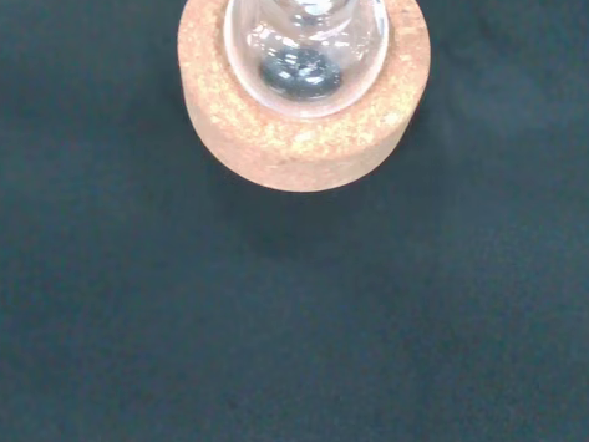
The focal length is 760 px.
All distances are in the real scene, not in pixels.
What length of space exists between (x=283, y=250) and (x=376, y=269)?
0.100 ft

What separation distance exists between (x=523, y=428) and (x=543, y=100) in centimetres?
11.2

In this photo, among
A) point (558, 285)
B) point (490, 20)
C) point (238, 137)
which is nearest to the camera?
point (238, 137)

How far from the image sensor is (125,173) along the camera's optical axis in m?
0.247

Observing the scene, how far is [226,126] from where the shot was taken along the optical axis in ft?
0.740

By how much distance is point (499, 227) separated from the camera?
25.0cm

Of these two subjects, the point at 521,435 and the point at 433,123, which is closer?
the point at 521,435

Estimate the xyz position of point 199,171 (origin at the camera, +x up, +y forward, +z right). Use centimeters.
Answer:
(1.6, 24.9, -3.1)

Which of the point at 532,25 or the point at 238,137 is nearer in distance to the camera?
the point at 238,137

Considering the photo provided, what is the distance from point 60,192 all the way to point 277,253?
7.2cm

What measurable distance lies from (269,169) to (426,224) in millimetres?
55

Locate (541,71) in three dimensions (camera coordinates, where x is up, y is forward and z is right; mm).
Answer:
(53, 270, 88)

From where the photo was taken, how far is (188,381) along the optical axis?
228mm

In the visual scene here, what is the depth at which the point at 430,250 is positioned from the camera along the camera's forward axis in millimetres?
246

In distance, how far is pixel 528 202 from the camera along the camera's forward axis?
0.254 meters

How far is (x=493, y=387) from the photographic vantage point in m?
0.233

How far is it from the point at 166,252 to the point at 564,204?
0.434 feet

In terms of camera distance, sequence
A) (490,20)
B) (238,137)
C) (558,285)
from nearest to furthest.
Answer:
1. (238,137)
2. (558,285)
3. (490,20)

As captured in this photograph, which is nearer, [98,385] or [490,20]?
[98,385]

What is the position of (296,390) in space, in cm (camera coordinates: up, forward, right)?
(-5.1, 22.9, 0.1)

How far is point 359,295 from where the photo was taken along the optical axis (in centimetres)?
24.0

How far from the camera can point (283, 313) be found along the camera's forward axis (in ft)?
0.775
